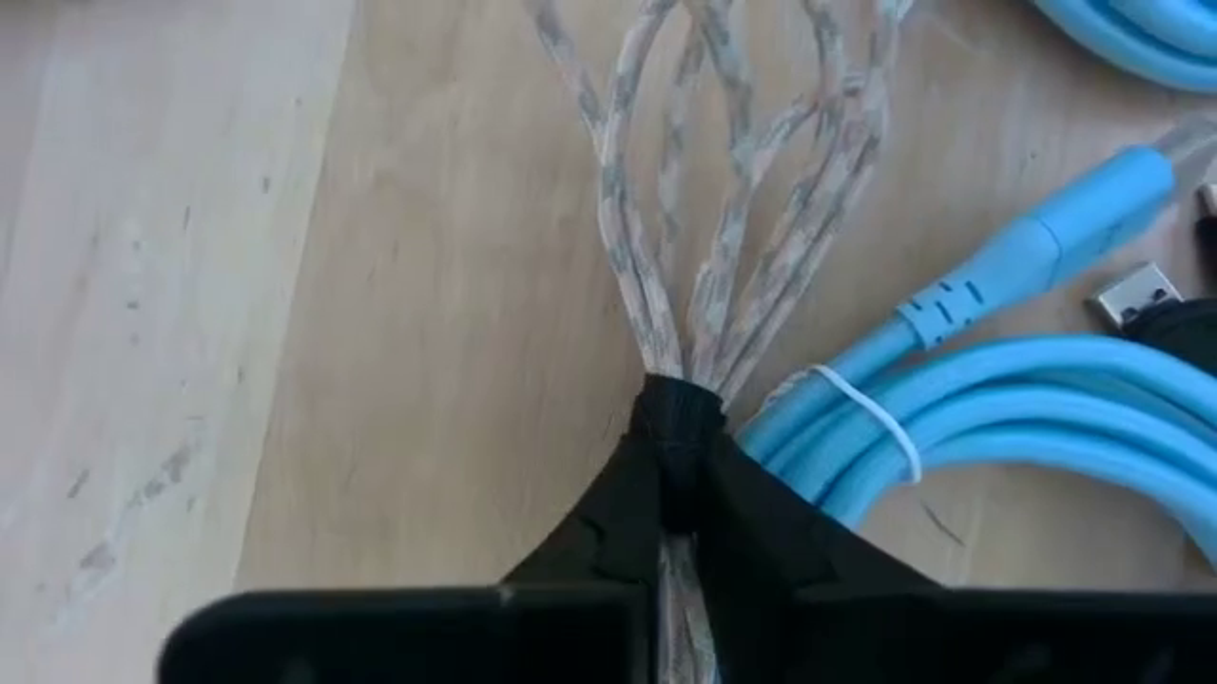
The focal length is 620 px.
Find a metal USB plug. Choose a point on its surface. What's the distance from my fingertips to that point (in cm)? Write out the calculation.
Where the fingertips would meet: at (670, 456), depth ≈ 11.0 cm
Metal USB plug: at (1141, 295), depth ≈ 11.8 cm
Forward = object depth - fingertip depth = 11.8 - 11.0 = 0.8 cm
Right of the fingertips ≈ 9.2 cm
Down from the fingertips ≈ -2.9 cm
Total distance = √(forward² + right² + down²) = √(0.8² + 9.2² + (-2.9)²) = 9.7 cm
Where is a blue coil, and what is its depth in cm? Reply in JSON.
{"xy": [1029, 418], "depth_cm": 10.5}
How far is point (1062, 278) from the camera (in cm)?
10.0
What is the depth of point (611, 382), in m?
0.114
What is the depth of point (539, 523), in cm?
11.3
